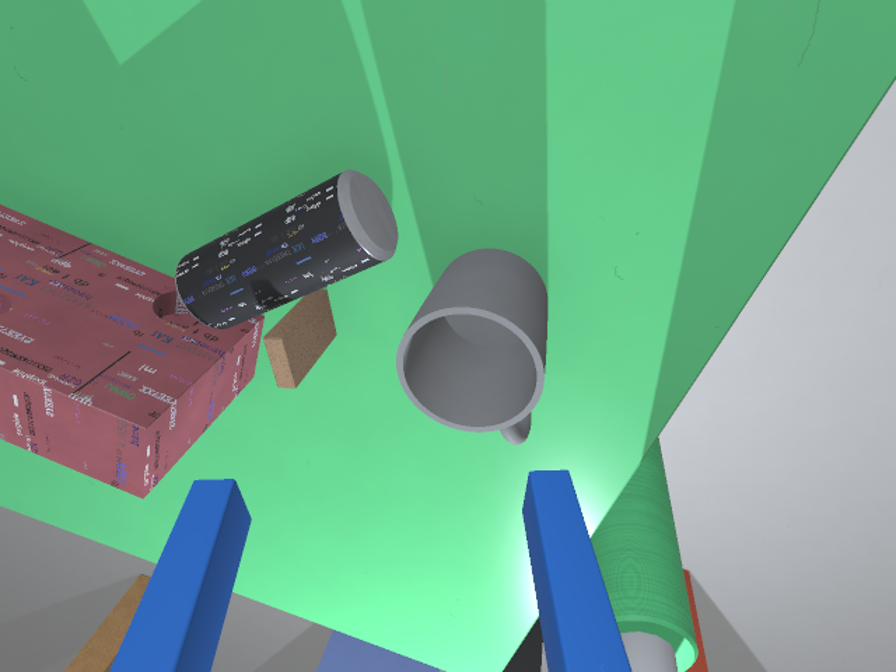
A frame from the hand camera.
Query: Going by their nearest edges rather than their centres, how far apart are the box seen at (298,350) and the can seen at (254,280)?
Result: about 4 mm
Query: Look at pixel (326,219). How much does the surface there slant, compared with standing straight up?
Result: about 66°
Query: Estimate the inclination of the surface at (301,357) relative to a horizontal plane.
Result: about 90°
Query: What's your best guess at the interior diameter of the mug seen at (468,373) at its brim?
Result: about 68 mm
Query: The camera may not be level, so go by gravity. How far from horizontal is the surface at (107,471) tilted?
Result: about 0°
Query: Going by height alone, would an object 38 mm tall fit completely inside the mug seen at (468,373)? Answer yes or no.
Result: yes
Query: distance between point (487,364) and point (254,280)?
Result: about 147 mm
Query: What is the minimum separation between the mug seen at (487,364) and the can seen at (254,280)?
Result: about 29 mm
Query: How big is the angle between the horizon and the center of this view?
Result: about 57°
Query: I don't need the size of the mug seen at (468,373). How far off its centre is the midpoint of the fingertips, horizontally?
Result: about 65 mm
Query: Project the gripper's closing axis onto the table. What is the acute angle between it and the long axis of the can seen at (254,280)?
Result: about 27°
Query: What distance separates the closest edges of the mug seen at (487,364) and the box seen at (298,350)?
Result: about 73 mm
